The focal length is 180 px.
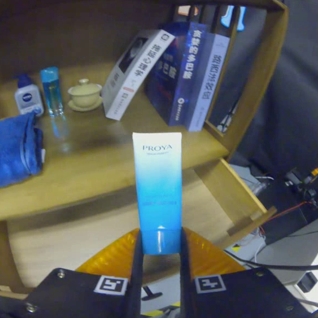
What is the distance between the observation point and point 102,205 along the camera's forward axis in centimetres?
33.6

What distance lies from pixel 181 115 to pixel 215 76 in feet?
0.400

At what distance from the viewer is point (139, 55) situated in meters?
0.291

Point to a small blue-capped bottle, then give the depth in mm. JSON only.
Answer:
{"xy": [28, 97], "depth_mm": 306}

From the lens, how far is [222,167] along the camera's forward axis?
1.147 feet

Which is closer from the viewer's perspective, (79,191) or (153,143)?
(153,143)

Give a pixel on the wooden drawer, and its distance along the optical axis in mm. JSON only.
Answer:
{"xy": [65, 239], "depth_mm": 269}

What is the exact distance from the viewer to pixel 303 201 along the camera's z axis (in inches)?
23.84

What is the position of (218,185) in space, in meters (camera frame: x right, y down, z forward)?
(0.129, 0.065, 0.368)

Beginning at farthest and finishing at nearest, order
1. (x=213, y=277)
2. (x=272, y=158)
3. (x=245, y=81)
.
(x=272, y=158), (x=245, y=81), (x=213, y=277)

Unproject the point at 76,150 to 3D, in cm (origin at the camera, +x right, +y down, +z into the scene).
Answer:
(-15.0, -2.0, 30.1)

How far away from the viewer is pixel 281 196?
72.1cm

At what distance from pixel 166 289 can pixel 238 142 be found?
1.555 feet

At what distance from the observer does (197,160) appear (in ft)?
1.042

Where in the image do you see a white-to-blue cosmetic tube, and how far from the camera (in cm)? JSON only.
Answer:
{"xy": [158, 190], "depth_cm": 13.6}

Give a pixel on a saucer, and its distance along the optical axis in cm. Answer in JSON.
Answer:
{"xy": [93, 107], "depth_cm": 39.3}

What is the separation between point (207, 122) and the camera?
387 mm

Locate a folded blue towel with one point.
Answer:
(0, 151)

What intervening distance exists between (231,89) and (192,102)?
65.9 centimetres

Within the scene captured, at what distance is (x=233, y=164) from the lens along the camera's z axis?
1307mm

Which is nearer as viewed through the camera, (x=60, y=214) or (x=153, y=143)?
(x=153, y=143)

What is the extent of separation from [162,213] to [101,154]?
0.670ft

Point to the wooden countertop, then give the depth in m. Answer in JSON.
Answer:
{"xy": [93, 167], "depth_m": 0.276}
